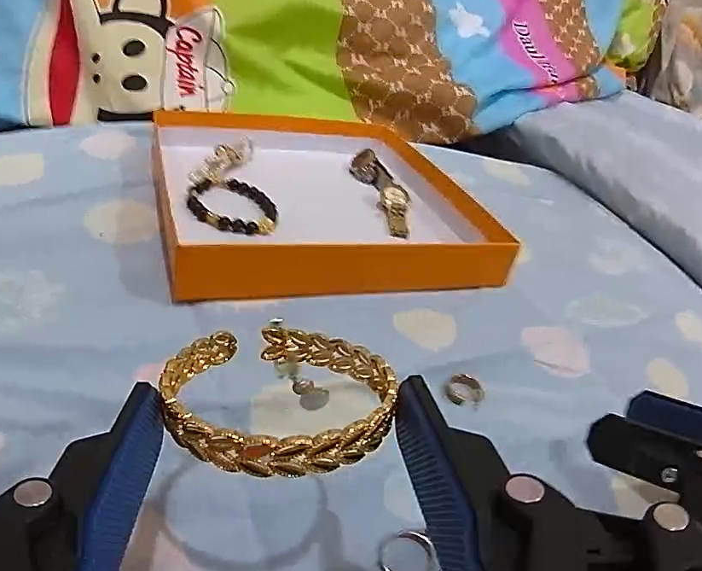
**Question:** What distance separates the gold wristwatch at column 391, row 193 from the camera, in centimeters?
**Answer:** 38.2

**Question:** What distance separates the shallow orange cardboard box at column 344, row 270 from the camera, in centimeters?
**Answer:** 27.2

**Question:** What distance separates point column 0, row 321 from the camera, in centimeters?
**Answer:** 20.5

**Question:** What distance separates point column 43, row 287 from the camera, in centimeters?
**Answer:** 23.1

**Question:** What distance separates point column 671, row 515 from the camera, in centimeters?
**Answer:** 7.2

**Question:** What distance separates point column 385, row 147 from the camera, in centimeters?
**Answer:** 45.8

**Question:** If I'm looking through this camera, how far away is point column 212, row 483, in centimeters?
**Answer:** 17.5

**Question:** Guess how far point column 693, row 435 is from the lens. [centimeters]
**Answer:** 17.8

